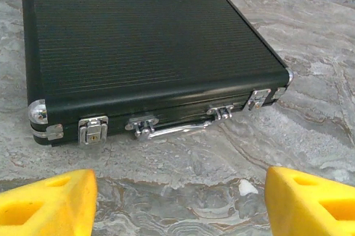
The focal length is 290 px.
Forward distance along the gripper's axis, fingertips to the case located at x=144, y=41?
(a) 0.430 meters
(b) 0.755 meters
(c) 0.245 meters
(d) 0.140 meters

(c) 0.245 meters

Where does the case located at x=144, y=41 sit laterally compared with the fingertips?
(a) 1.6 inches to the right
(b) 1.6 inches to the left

(b) 1.6 inches to the left

